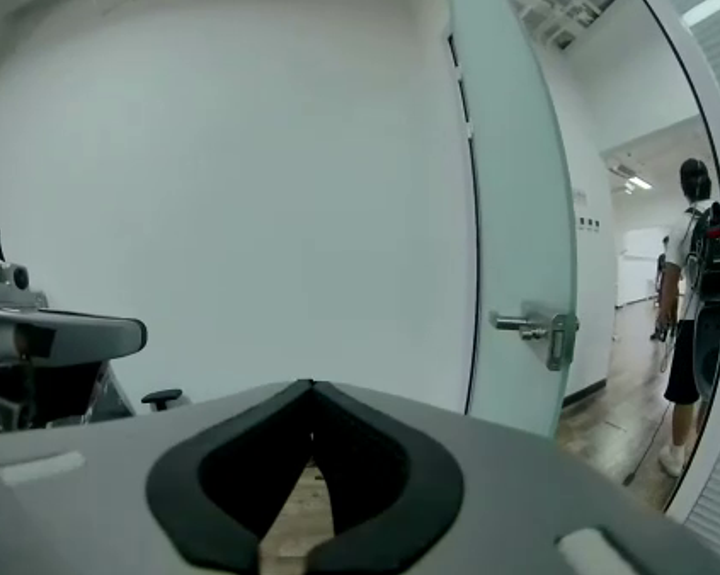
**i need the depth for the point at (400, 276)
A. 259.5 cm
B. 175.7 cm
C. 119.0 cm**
C

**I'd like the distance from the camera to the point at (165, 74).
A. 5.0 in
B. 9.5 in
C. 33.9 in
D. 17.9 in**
C

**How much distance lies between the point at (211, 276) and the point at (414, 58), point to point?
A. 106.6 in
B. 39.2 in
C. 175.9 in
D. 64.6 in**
D

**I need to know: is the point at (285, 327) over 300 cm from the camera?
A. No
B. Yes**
A

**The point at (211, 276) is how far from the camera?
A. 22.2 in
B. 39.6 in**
B

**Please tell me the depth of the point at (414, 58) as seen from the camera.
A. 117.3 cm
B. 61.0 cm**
A

